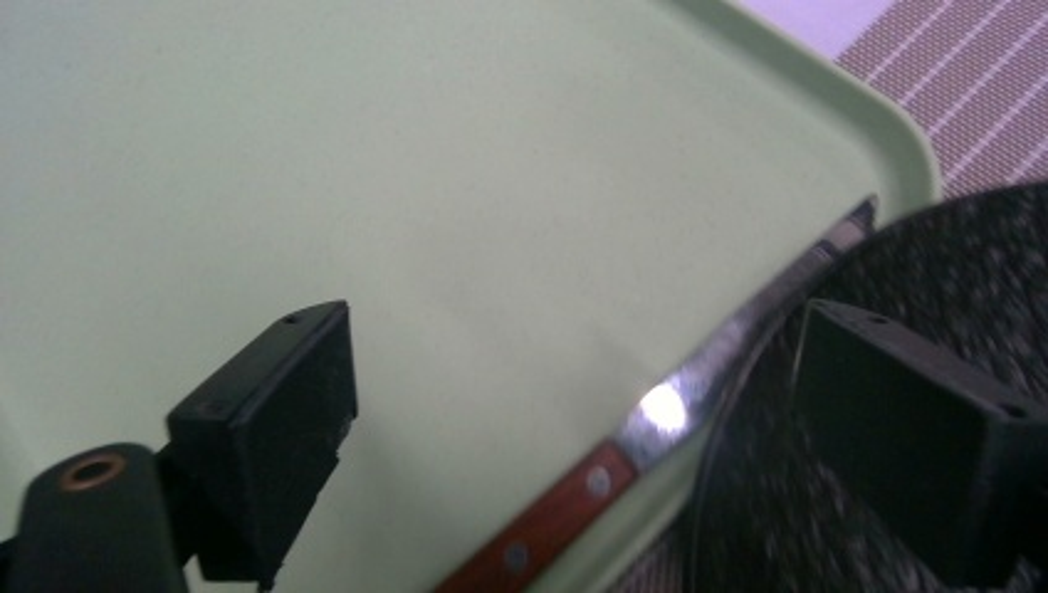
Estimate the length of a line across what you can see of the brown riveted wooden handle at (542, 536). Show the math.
Actual span ≈ 1.4 cm
Endpoints: (521, 512), (557, 553)
Span in pixels = sqrt((557 - 521)^2 + (553 - 512)^2) = 55 px
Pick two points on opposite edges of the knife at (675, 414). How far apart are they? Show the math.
Actual span ≈ 1.6 cm
Endpoints: (651, 388), (693, 434)
Span in pixels = sqrt((693 - 651)^2 + (434 - 388)^2) = 62 px
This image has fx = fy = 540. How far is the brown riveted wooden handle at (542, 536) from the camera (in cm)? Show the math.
Depth = focal length * actual span / span in pixels = 540 * 1.4 / 55 = 13.7 cm
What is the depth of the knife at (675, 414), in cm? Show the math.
Depth = focal length * actual span / span in pixels = 540 * 1.6 / 62 = 13.9 cm
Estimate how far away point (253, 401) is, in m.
0.067
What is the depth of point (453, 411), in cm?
15.5
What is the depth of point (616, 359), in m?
0.155
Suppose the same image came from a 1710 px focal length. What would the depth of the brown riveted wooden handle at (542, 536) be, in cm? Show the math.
Depth = focal length * actual span / span in pixels = 1710 * 1.4 / 55 = 43.5 cm
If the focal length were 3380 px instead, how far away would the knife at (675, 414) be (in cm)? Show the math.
Depth = focal length * actual span / span in pixels = 3380 * 1.6 / 62 = 87.2 cm
